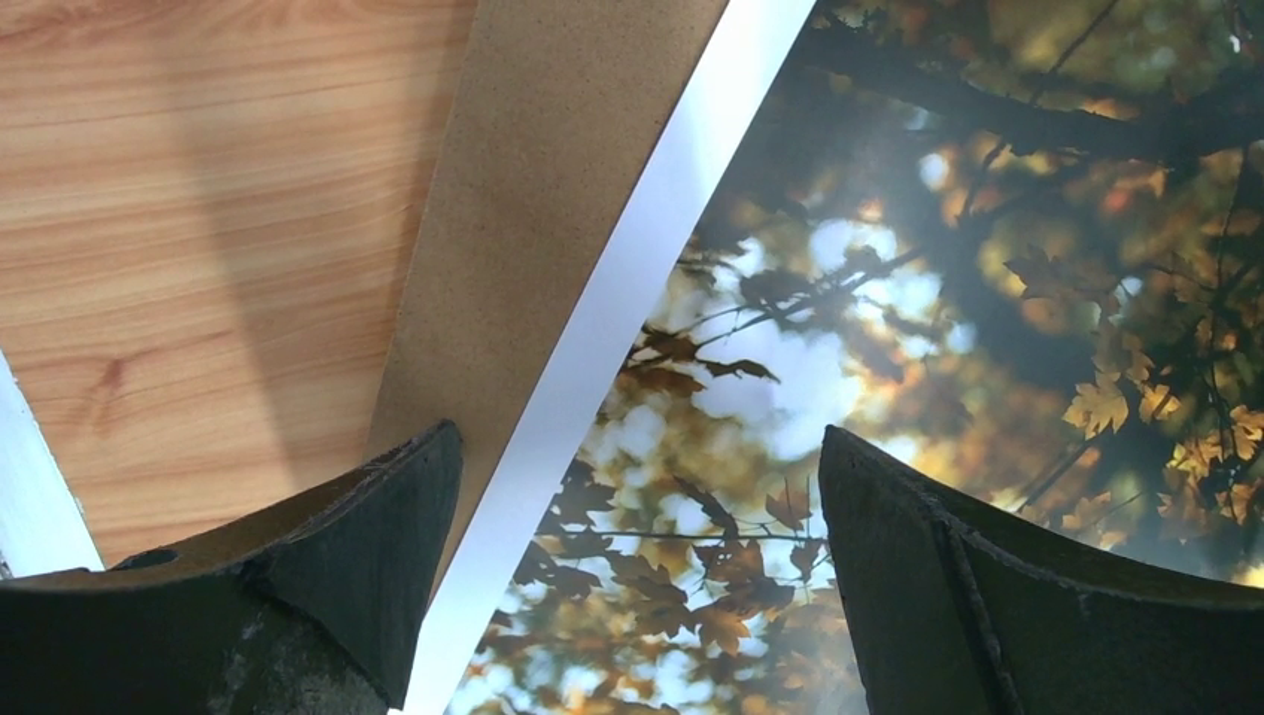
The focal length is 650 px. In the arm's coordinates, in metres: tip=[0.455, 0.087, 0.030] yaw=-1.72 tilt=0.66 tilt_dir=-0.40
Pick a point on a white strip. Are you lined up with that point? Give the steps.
White strip: at (628, 285)
Spot straight below the gripper: (631, 427)
Error right in the picture ≈ -0.002 m
Error up in the picture ≈ 0.035 m
Picture right, in the arm's axes = (cos(yaw), sin(yaw)) = (cos(-1.72), sin(-1.72)) = (-0.149, -0.989)
Picture up, in the arm's axes = (-sin(yaw), cos(yaw)) = (0.989, -0.149)
Move = error right × picture right + error up × picture up = -0.002 × (-0.149, -0.989) + 0.035 × (0.989, -0.149) = (0.035, -0.003) m
Target = tip + move = (0.455, 0.087) + (0.035, -0.003) = (0.490, 0.084) m
Distance to move = √(0.035² + (-0.003)²) = 0.035 m
Lined up (within 0.02 m)? 0.035 ≥ 0.02, so no
